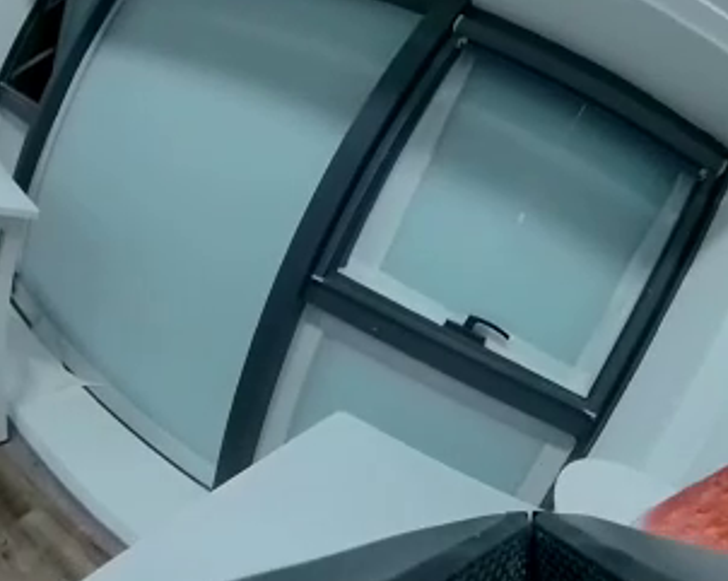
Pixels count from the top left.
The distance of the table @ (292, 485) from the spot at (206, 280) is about 35.2 in.
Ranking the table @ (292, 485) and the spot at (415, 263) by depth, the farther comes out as the spot at (415, 263).
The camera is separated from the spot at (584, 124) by 32.8 in.
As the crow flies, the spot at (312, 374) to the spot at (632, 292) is 37.3 in.
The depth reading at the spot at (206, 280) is 48.5 in.
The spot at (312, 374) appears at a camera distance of 43.9 in.
